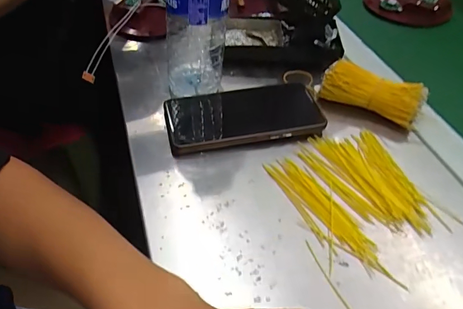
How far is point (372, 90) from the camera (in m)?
0.40
